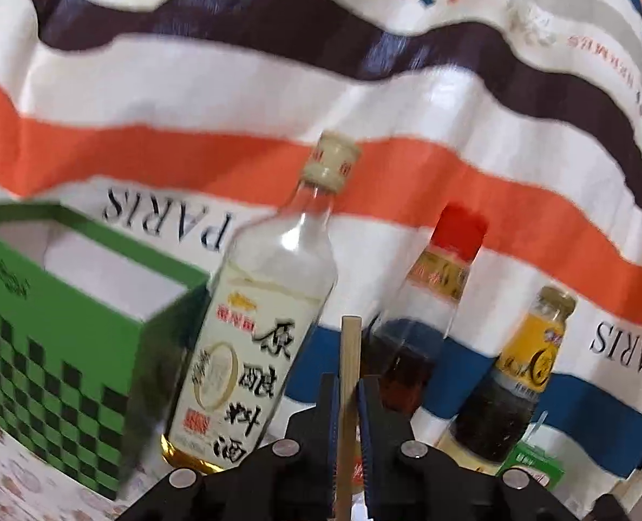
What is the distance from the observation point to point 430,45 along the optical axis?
8.65 inches

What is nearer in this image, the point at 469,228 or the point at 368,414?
the point at 368,414

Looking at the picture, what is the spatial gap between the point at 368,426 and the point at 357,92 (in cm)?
25.5

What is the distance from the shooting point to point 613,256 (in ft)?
0.77

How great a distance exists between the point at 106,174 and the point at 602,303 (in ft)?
1.55

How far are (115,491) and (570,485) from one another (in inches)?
15.18

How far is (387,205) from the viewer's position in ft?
0.71

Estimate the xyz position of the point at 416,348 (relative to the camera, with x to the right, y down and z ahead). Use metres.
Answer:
(0.062, 0.057, 0.207)

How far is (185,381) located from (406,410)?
0.486 ft

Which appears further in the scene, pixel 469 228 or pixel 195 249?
pixel 195 249

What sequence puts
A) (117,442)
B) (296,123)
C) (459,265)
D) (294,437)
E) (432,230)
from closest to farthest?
(294,437)
(117,442)
(459,265)
(432,230)
(296,123)

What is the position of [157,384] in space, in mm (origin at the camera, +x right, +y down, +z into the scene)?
(-102, 73, 177)

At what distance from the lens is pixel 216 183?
26.4 cm

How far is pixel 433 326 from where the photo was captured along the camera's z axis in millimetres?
208

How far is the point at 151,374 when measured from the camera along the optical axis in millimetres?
158

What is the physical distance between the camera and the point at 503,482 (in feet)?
0.18

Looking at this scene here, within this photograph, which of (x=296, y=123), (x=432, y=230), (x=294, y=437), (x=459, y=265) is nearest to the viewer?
(x=294, y=437)

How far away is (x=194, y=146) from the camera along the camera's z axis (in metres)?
0.23

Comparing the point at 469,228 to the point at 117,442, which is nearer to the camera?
the point at 117,442

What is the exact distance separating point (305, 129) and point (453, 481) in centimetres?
26.1

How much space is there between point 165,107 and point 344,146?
126 mm

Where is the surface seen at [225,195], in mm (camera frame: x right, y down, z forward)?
(-80, -55, 269)

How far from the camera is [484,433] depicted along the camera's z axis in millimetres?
203
